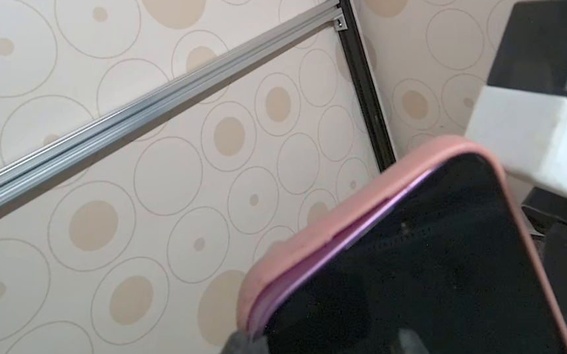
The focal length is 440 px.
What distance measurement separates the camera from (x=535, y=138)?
4.08 inches

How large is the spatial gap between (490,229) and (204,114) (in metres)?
0.60

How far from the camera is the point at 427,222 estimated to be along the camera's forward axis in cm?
10.8

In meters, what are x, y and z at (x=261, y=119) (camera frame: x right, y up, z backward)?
(-0.035, 0.095, -0.752)

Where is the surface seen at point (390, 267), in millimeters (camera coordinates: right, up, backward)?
(26, -20, -109)

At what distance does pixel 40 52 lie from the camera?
0.53 m

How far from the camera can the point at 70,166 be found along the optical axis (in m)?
0.54

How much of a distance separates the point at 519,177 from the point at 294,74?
70.3cm

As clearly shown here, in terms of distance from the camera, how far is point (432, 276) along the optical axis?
11.2cm

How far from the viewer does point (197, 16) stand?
65.3 cm

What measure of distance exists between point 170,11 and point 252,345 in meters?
0.61

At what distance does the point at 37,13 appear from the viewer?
1.719ft

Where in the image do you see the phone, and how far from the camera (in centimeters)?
(412, 287), 11.2 centimeters

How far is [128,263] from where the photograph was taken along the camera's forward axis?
63.4cm

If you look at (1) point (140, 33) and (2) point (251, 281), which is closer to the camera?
(2) point (251, 281)

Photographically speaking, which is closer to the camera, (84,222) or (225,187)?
(84,222)

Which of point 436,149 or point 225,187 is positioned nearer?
point 436,149

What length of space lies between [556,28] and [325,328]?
0.294 feet
